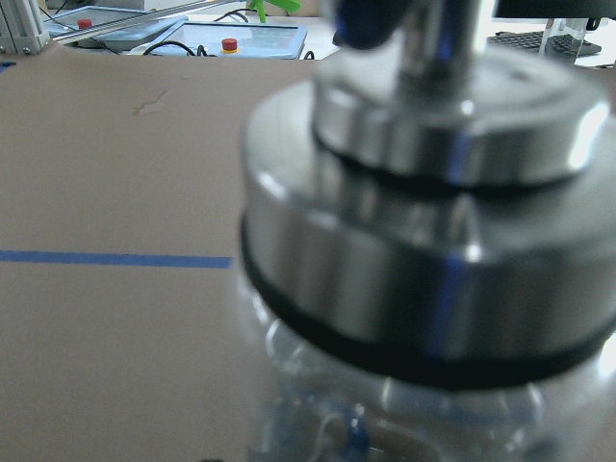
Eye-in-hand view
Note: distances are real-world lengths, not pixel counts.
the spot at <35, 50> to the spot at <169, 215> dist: 41.3 centimeters
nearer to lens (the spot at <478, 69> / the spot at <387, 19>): the spot at <387, 19>
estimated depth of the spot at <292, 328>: 22.0 centimeters
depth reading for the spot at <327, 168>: 28.0 centimeters
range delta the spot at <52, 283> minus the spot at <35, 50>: -30.2 centimeters
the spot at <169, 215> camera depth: 31.8 centimeters
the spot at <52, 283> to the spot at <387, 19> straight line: 23.4 centimeters
